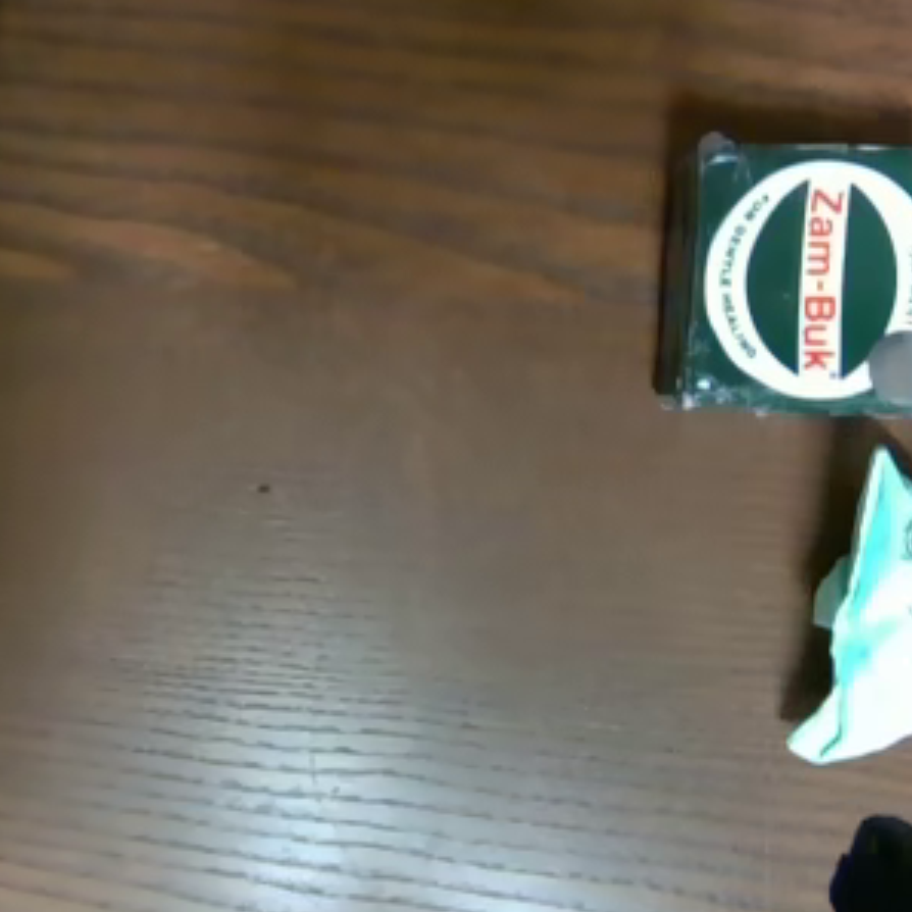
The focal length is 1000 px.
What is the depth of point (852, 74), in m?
0.251
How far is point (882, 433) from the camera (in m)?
0.260
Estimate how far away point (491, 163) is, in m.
0.259
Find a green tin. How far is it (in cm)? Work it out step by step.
Location: (812, 243)
Endpoints: (802, 410), (818, 144)
Size in the image = √((818 - 802)² + (410 - 144)²) = 266 px
True size ≈ 6.2 cm
Distance = focal length × true size / size in the image = 1000 × 6.2 / 266 = 23.3 cm
